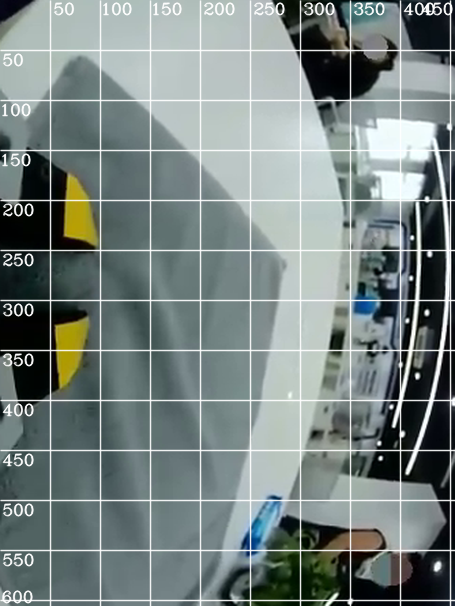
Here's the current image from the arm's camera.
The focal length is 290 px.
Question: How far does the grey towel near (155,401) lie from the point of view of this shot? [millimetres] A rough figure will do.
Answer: The depth is 178 millimetres.

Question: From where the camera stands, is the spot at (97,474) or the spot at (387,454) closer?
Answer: Should be the spot at (97,474).

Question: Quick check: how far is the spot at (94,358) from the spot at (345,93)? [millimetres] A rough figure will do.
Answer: Estimated: 2274 millimetres.

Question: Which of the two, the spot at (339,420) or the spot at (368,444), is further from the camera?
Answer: The spot at (368,444) is further.

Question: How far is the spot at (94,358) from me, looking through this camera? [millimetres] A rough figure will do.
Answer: It's 131 millimetres away.

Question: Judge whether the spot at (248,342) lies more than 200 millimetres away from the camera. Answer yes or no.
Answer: Yes.

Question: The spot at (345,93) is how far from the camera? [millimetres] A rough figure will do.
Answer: The camera is 1548 millimetres from the spot at (345,93).

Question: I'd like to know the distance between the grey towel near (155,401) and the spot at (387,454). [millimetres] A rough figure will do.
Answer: ~6486 millimetres

